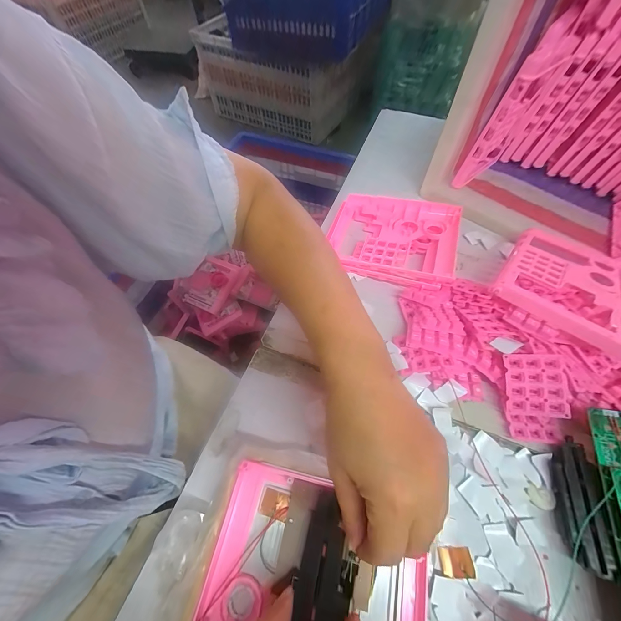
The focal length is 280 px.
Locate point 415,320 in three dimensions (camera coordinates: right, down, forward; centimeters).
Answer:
(12.4, 1.2, 33.1)

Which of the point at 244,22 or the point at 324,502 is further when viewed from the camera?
the point at 244,22

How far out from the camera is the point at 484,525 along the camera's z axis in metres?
0.257

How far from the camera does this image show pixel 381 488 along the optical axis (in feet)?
0.510

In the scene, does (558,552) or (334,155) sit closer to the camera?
(558,552)

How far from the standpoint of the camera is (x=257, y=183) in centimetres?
27.2

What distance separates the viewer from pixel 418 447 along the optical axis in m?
0.171

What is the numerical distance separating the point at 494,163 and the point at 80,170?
1.906 ft

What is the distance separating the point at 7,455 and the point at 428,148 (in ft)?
2.268

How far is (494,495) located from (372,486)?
0.192 metres

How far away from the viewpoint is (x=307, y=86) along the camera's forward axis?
58.14 inches

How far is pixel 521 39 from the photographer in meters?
0.346

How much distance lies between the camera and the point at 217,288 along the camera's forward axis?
0.835m

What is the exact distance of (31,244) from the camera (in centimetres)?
15.3

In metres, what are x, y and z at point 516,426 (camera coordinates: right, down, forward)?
(0.208, 0.117, 0.283)

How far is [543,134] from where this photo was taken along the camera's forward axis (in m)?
0.435

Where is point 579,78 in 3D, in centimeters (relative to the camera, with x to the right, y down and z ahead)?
(36.0, -31.1, 37.5)

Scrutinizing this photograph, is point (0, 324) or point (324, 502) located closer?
point (0, 324)

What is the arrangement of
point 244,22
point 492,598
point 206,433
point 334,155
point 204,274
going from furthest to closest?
point 244,22 > point 334,155 > point 204,274 > point 206,433 > point 492,598

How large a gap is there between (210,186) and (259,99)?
1868 mm

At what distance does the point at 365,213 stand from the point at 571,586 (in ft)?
1.474

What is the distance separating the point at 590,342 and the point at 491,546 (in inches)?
8.50

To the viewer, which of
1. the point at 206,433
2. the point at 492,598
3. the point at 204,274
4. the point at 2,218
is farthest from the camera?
the point at 204,274
